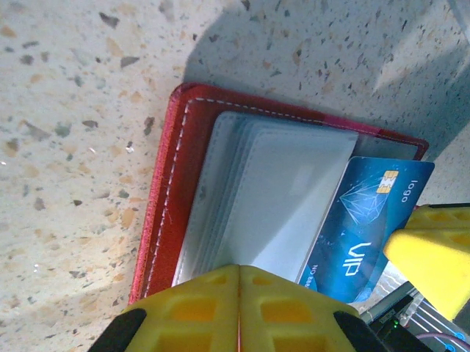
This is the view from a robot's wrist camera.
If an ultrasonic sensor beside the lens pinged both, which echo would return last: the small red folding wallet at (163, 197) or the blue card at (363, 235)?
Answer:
the blue card
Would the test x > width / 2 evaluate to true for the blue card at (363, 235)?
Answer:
yes
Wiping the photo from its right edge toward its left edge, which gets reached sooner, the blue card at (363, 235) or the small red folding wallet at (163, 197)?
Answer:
the blue card
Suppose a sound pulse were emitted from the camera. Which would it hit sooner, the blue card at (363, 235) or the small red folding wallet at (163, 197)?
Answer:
the small red folding wallet
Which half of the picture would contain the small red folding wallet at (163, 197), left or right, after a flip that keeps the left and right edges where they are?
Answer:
left
